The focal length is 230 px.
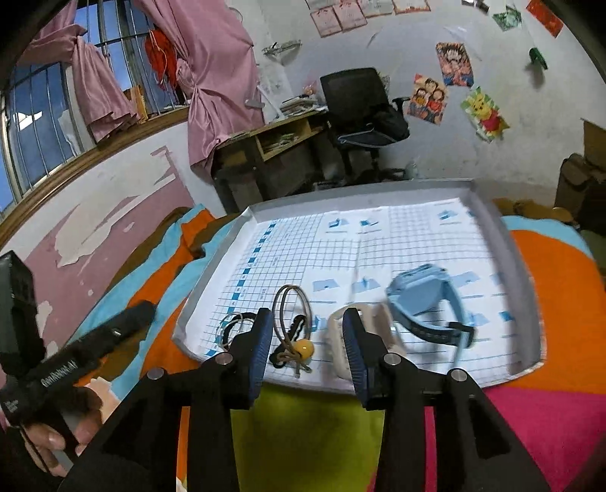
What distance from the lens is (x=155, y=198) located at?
0.871m

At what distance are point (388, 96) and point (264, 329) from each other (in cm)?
189.6

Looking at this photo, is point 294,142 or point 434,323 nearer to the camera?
point 434,323

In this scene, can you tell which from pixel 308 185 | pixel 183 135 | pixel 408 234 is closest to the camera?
pixel 408 234

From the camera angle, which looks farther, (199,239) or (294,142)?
(294,142)

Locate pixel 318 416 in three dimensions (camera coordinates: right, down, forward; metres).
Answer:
(0.011, 0.131, 0.157)

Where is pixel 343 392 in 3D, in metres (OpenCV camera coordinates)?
(0.026, 0.094, 0.137)

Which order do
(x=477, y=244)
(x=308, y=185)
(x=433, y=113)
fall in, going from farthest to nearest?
(x=308, y=185) > (x=433, y=113) > (x=477, y=244)

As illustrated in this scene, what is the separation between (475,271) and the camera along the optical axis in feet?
0.584

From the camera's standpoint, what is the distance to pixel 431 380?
0.067 meters

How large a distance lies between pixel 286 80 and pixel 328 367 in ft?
7.097

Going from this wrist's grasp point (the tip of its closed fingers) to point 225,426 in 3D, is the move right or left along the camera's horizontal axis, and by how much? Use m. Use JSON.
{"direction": "left", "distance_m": 0.023}

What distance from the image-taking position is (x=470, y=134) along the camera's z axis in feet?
4.058

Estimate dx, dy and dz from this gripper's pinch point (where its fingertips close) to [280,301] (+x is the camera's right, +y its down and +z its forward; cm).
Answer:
(-2.7, 1.1, 10.5)

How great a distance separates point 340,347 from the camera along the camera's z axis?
0.155 m

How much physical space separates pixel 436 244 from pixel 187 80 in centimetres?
137.3

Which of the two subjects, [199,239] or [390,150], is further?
[390,150]

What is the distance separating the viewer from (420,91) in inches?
48.71

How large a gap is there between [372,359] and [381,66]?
1930 millimetres

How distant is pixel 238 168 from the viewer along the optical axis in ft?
3.318

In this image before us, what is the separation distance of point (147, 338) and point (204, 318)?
0.254 metres

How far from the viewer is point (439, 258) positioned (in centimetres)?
20.5

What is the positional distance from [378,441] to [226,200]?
4.091ft

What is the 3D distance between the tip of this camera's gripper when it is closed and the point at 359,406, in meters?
0.093

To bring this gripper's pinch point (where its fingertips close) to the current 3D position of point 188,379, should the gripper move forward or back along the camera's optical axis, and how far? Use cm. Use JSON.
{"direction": "back", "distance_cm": 6.1}

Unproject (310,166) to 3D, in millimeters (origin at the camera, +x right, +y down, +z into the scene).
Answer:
(45, -794, 1981)

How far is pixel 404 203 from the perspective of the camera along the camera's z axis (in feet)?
0.921
